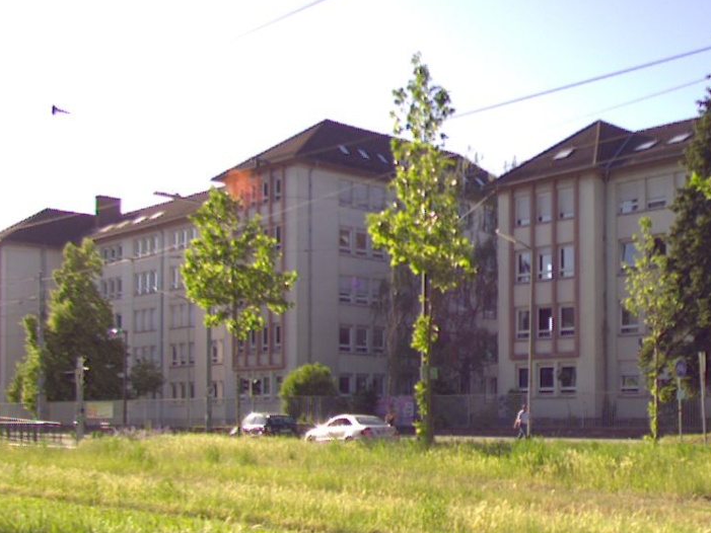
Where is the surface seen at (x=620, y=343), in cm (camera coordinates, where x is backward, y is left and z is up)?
(-5344, -1433, -394)

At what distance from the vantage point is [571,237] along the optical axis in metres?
55.6

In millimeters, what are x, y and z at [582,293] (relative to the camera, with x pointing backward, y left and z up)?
(-54509, -12457, -1352)

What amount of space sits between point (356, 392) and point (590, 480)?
53410mm

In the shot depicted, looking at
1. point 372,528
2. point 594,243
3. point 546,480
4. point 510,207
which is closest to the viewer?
point 372,528

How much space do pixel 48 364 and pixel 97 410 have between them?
898cm

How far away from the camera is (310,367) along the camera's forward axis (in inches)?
2651

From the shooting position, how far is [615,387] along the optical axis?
2101 inches

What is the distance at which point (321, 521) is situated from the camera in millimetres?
11621

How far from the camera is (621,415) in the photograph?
52.8 m

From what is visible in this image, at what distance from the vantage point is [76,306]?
84556 mm

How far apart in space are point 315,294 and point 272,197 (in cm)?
710

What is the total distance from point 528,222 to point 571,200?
2.97 meters

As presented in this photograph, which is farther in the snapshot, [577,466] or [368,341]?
[368,341]

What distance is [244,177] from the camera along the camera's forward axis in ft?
238

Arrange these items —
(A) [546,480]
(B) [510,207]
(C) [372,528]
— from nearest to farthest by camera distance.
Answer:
1. (C) [372,528]
2. (A) [546,480]
3. (B) [510,207]

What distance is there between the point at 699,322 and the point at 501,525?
111 feet

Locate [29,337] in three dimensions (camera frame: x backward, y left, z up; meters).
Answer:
(-85.19, 25.10, -5.72)

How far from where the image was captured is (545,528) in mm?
9729

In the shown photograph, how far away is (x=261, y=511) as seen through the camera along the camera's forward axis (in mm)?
12798

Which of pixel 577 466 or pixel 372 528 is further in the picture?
pixel 577 466

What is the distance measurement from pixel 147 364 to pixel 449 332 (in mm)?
22260

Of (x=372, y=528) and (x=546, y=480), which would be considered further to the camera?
(x=546, y=480)
